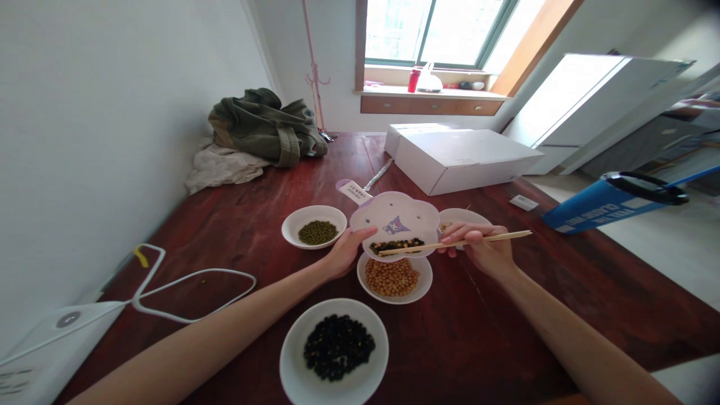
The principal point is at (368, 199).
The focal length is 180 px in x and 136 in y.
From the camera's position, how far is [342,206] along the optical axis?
452mm

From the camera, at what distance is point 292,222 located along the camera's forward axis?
0.35 m

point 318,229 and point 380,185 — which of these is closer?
point 318,229

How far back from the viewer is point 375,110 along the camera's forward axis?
165.5 centimetres

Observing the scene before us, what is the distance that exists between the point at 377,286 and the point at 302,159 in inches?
21.17

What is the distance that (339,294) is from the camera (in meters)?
0.32

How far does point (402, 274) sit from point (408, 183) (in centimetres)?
33.6

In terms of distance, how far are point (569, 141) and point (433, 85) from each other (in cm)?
153.1

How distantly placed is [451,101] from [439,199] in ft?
6.06

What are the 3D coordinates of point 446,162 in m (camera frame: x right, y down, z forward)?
(0.185, -0.117, 0.424)

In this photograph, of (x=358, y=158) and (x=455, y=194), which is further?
(x=358, y=158)

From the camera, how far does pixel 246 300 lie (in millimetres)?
236

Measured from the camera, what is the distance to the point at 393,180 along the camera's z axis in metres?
0.55

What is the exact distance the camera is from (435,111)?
70.27 inches

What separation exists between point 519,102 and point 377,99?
4.919 ft

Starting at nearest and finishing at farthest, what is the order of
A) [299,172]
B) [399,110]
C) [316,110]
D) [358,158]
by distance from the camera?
1. [299,172]
2. [358,158]
3. [316,110]
4. [399,110]

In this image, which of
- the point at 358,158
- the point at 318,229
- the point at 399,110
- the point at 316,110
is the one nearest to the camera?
the point at 318,229

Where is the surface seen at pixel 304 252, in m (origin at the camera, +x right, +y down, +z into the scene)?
(-0.128, 0.141, 0.354)

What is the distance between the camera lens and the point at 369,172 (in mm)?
578

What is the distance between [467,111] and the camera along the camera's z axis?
6.115 feet

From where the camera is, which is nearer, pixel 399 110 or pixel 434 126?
pixel 434 126

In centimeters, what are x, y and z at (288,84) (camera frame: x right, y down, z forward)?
(-57.8, -109.0, 127.0)

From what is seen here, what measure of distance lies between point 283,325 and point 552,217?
0.63m
